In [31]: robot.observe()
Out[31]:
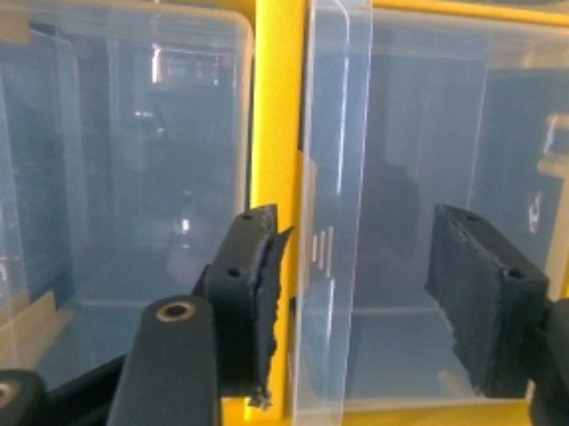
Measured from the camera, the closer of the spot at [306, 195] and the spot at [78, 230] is the spot at [306, 195].
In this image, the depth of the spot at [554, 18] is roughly 110 mm.
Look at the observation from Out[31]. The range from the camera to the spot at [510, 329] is 69 mm.
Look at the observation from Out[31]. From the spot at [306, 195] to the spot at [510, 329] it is 57 mm.
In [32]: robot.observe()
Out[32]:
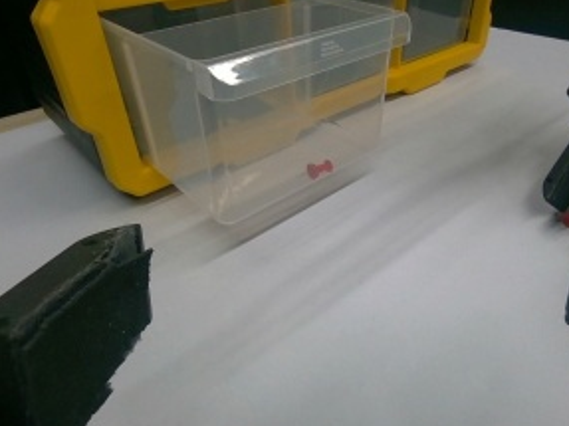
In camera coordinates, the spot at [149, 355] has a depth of 186 mm.
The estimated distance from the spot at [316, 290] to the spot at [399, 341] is 47 mm.
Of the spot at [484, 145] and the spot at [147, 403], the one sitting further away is the spot at [484, 145].
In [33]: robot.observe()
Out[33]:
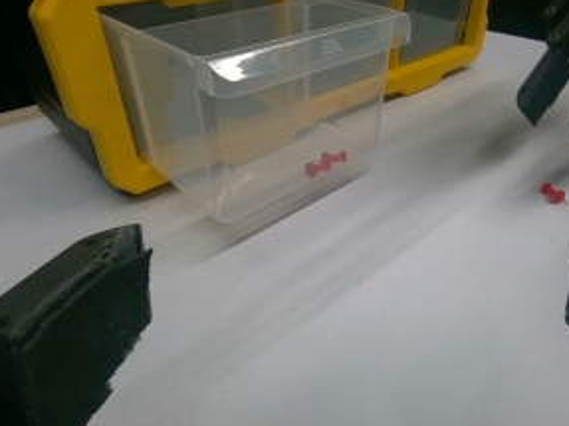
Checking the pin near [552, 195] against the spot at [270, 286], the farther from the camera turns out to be the pin near [552, 195].
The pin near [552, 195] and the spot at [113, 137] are 256 mm apart.
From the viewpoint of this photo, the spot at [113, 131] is 235 mm away.
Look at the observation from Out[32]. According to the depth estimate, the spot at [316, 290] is 208 mm from the camera.
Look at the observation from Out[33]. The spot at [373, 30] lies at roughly 199 mm from the camera.
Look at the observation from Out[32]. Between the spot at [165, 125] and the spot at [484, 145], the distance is 227 mm.
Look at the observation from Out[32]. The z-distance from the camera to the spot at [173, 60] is 173 mm.
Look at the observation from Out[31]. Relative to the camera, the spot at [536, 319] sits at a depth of 68 mm.
